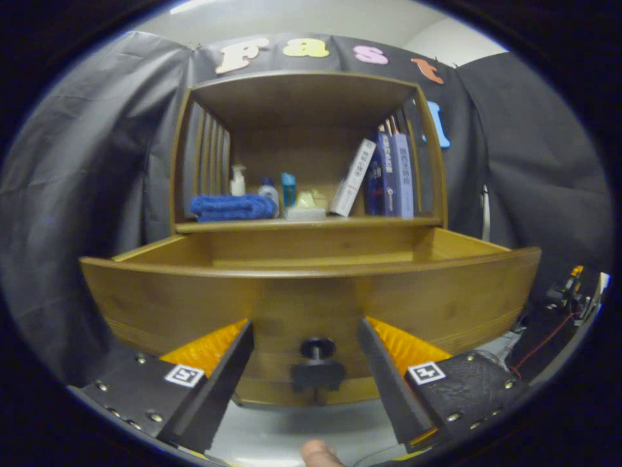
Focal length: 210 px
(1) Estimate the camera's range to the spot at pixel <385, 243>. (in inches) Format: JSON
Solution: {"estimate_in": 19.2}
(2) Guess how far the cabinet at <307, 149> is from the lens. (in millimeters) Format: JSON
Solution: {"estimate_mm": 711}
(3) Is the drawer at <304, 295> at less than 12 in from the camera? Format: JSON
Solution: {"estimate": true}
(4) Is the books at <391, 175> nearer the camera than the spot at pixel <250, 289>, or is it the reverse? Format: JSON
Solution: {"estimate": "spot at pixel <250, 289>"}
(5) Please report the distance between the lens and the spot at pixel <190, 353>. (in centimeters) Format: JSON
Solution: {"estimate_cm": 8.4}
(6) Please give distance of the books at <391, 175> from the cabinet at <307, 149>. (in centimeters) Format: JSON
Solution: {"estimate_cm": 33.8}
